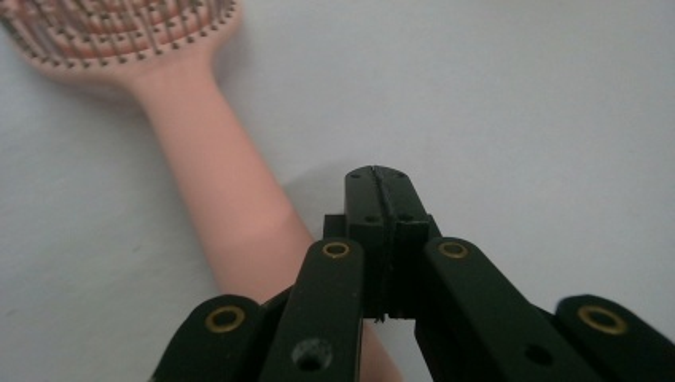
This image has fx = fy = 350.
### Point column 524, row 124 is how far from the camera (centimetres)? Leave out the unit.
14.7

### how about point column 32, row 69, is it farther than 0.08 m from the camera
yes

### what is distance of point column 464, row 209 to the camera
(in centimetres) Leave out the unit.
12.8

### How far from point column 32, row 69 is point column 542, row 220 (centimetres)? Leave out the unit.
18.9

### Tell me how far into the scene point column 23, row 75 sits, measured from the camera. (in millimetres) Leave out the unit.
113

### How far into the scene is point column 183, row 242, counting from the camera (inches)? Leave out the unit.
4.2

